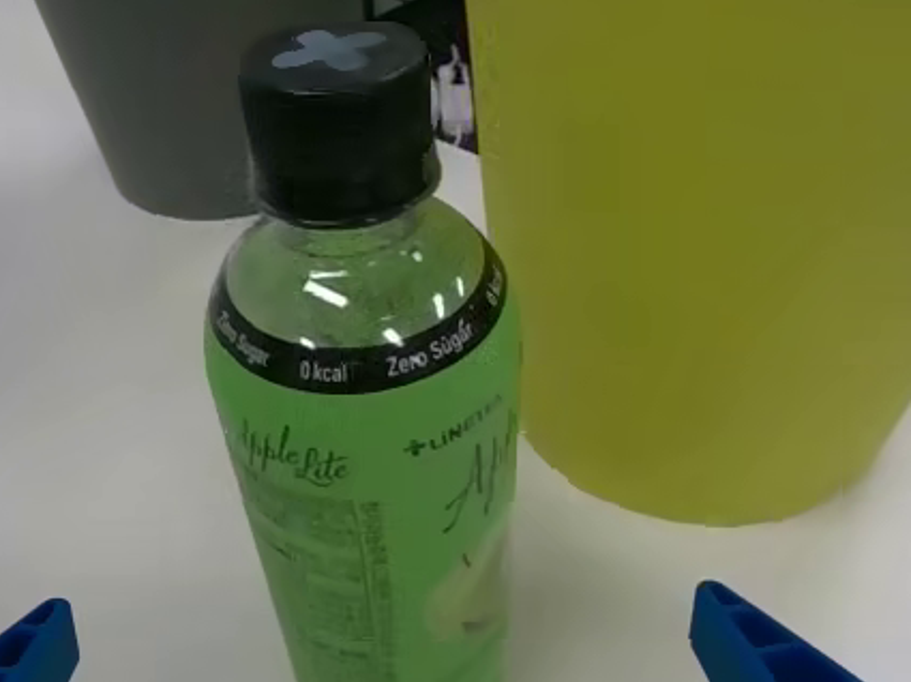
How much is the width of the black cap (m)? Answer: Roughly 0.028 m.
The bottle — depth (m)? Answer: Roughly 0.141 m.
